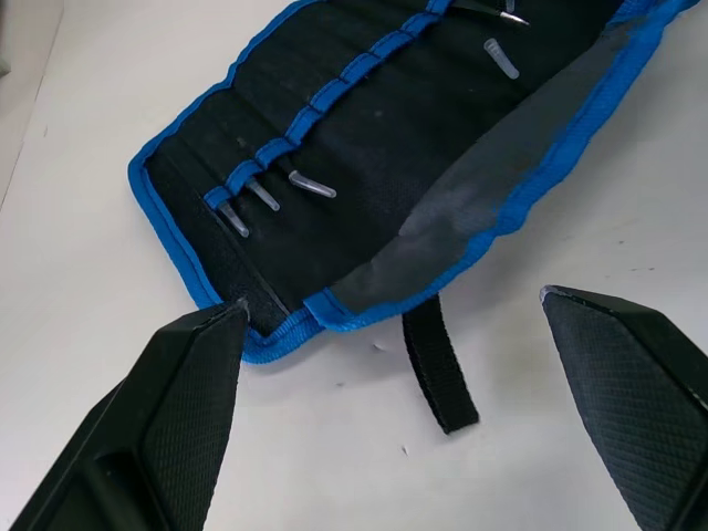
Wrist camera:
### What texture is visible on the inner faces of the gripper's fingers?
The inner faces have a fine, grid-like raised texture.

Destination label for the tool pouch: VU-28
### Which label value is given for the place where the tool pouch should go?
VU-28

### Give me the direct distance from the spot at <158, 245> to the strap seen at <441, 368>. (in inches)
Straight line: 4.9 inches.

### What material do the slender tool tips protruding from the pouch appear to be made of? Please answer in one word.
Metal

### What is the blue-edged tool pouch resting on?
The pouch is resting on a white surface.

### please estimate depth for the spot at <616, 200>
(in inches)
Estimated at 5.2 inches.

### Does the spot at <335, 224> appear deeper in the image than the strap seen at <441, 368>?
yes

